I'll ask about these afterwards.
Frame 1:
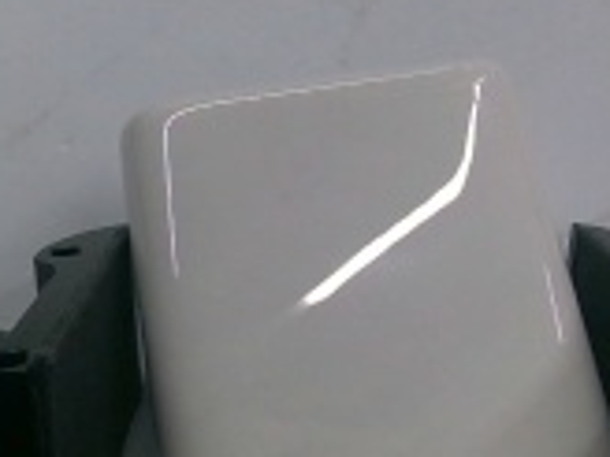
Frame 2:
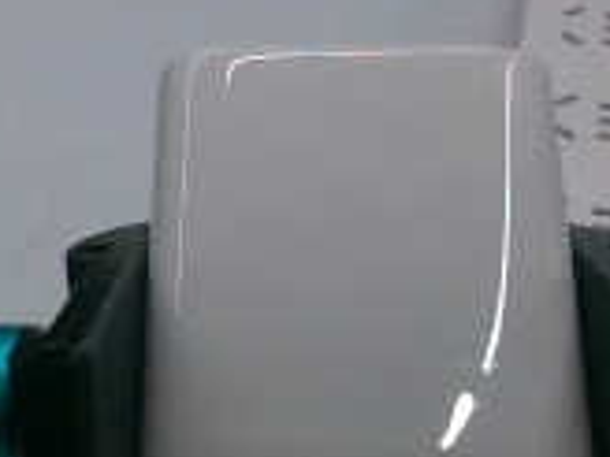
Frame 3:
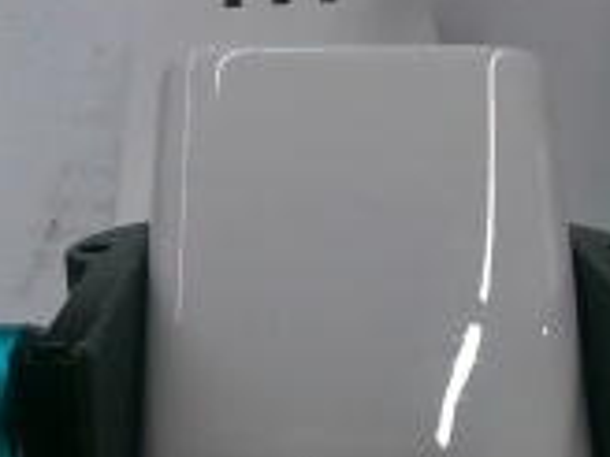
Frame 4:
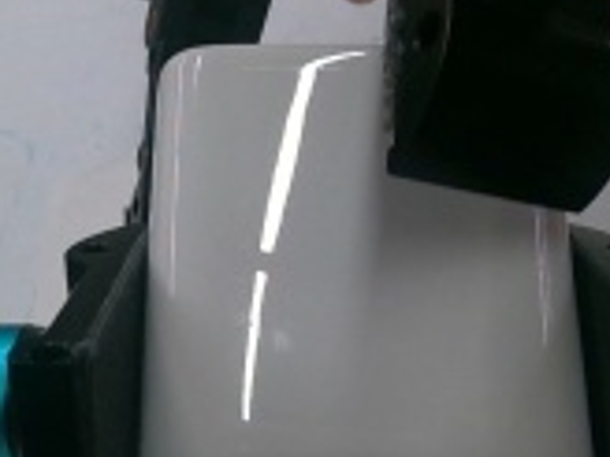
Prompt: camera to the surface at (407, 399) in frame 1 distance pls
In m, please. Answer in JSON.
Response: {"result_m": 0.077}

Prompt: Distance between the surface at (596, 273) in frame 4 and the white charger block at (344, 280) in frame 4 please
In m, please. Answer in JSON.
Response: {"result_m": 0.029}

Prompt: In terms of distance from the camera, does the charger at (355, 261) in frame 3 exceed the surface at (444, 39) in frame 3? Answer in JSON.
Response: {"result": false}

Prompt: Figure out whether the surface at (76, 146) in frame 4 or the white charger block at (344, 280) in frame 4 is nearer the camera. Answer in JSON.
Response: {"result": "white charger block at (344, 280) in frame 4"}

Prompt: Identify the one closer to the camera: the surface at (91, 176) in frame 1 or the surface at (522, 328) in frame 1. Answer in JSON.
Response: {"result": "surface at (522, 328) in frame 1"}

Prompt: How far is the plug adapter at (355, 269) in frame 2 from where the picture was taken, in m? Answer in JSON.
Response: {"result_m": 0.094}

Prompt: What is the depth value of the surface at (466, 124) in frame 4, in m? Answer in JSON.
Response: {"result_m": 0.082}

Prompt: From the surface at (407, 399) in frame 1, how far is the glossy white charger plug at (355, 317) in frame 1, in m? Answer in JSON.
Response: {"result_m": 0.009}

